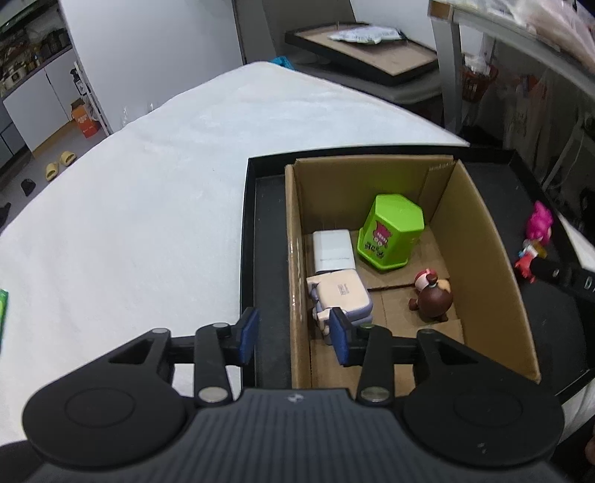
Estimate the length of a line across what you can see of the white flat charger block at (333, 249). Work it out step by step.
Real size ~ 3.5 cm
Opposite edges: (313, 252), (352, 248)
Size in the image = sqrt((352 - 313)**2 + (252 - 248)**2) = 39 px
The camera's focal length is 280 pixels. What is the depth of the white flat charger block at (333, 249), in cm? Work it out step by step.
Distance from the camera = focal length * real size / size in the image = 280 * 3.5 / 39 = 25.1 cm
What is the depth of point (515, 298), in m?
0.138
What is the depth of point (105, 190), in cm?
38.1
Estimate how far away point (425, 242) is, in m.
0.261
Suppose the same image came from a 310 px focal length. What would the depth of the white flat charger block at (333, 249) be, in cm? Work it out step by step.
Distance from the camera = focal length * real size / size in the image = 310 * 3.5 / 39 = 27.8 cm
